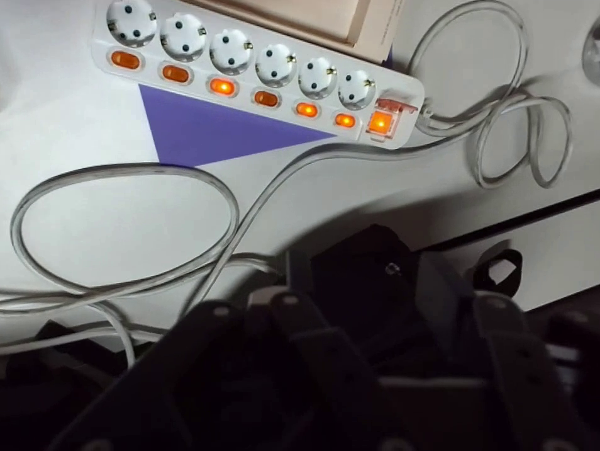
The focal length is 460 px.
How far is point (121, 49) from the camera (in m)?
0.385
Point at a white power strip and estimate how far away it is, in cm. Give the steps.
Position in the image: (194, 53)
Endpoints: (94, 23), (417, 115)
Size in the image = √((417 - 94)² + (115 - 23)²) = 336 px
Physical size ≈ 31.0 cm
Depth = focal length · physical size / size in the image = 460 · 31.0 / 336 = 42.4 cm
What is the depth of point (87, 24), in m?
0.405
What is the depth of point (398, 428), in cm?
7.3
